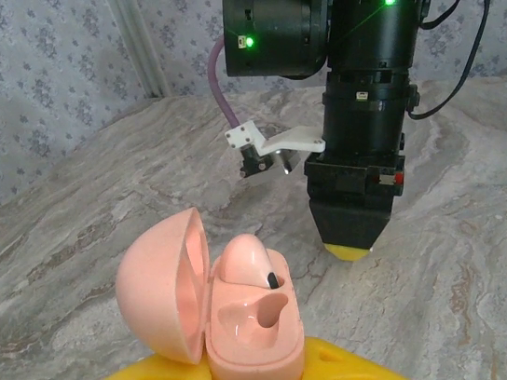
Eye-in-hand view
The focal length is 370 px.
As far as I can tell, the pink charging case is 2.5 in from the camera.
The width of the earbud is 0.5 in.
From the pink charging case at (177, 305) to the lid at (163, 274) it is 0.3 in.
As far as I can tell, the earbud is 3.5 in from the camera.
